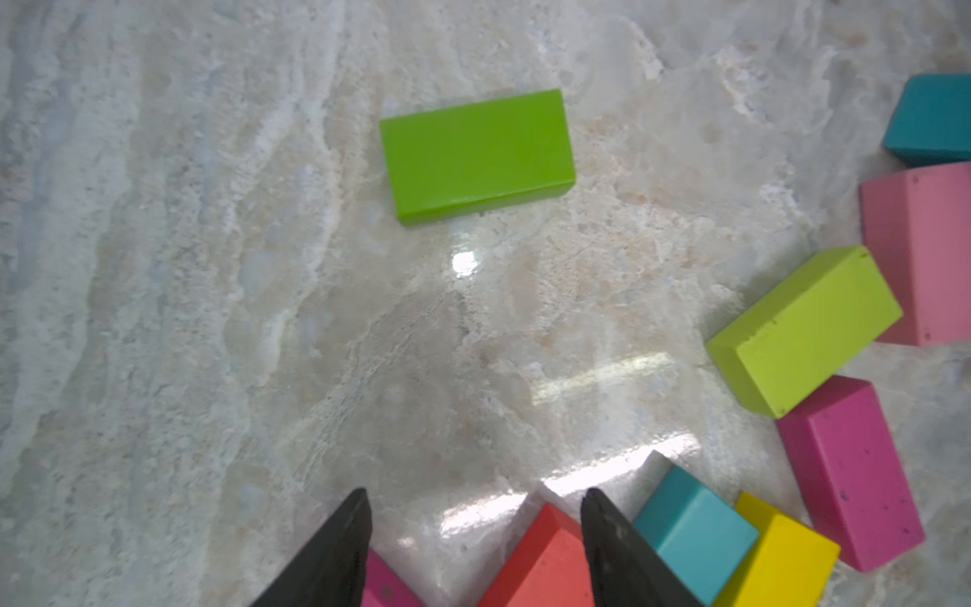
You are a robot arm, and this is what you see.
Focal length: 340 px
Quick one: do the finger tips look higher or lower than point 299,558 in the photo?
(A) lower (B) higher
B
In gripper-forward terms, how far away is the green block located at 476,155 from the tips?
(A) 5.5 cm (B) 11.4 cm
A
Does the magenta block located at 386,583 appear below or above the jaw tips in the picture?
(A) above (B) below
B
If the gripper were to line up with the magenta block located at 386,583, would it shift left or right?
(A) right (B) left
B
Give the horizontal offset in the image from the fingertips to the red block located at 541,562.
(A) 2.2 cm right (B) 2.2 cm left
A
